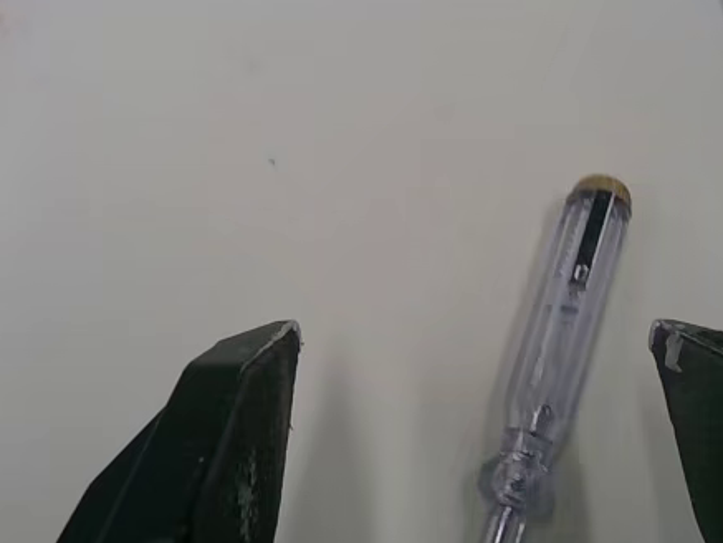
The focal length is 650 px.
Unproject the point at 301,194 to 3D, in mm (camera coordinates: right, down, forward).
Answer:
(-13, -17, 146)

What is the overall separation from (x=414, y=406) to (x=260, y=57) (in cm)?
9.5

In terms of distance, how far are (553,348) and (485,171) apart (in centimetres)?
4.3

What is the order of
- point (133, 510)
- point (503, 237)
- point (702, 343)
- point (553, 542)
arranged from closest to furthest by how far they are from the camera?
point (133, 510) → point (702, 343) → point (553, 542) → point (503, 237)

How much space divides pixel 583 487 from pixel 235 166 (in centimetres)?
10.0

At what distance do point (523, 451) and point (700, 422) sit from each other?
4.0 centimetres

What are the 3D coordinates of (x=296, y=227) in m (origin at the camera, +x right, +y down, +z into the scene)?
(-0.014, -0.009, 0.143)

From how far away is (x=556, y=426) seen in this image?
12.1 cm

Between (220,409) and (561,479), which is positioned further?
(561,479)

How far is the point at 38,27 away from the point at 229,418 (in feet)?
0.47

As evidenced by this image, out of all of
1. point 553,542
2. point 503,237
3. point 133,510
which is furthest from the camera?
point 503,237

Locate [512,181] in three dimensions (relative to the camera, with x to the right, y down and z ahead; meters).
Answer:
(0.034, -0.020, 0.144)

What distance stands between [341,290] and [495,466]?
0.152ft

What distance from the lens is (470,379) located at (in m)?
0.13

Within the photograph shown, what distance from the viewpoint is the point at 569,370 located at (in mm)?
125

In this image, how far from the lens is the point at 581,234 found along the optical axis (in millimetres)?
131

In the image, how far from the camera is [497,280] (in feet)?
0.44

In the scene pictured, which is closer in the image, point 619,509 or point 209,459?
point 209,459

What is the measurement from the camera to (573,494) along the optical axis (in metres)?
0.12

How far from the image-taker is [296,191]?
14.7 cm

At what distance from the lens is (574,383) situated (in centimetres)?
12.4

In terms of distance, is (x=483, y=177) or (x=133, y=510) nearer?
(x=133, y=510)

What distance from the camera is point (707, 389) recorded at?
82 mm
